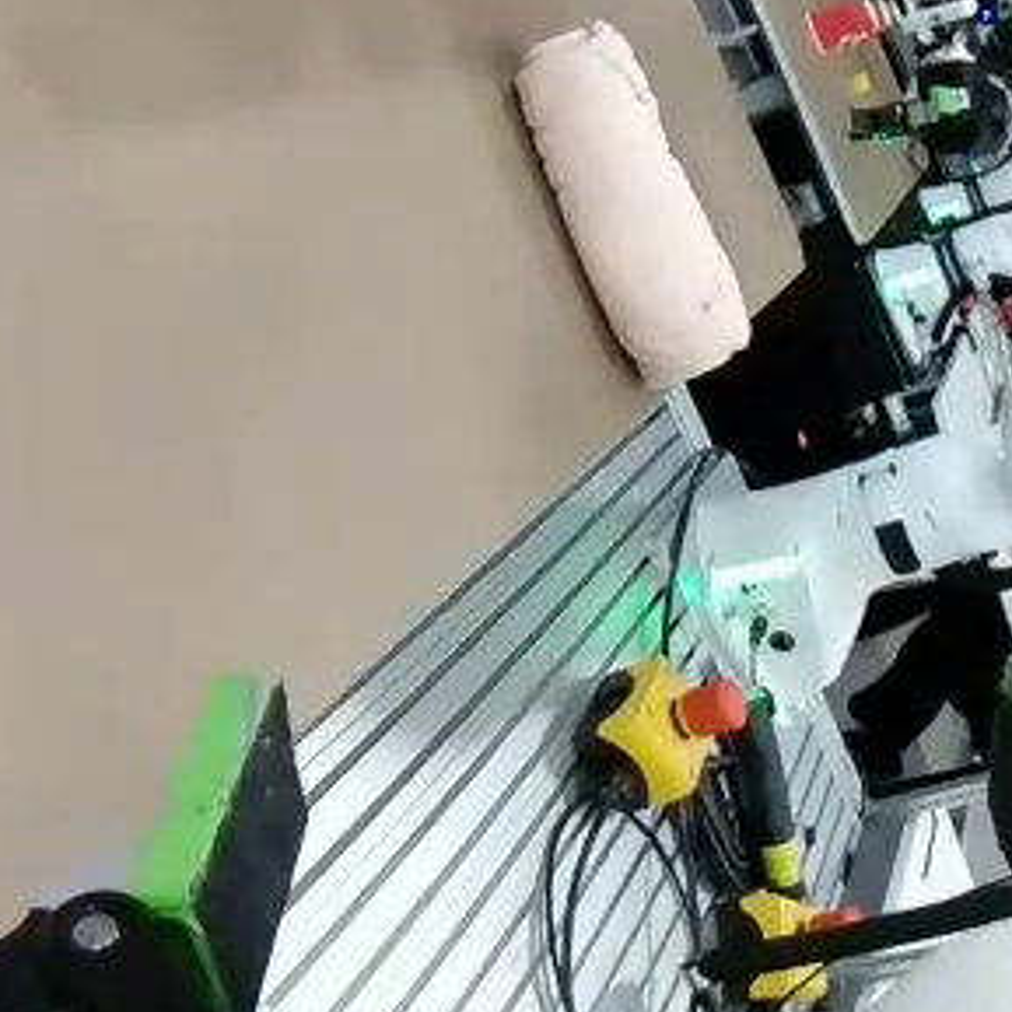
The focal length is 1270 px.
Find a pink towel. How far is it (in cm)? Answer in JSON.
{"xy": [632, 204], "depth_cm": 71.6}
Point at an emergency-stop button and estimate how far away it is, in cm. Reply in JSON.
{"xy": [674, 712], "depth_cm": 83.1}
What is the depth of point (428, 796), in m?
0.669
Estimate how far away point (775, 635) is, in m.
1.072
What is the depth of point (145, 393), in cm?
39.9
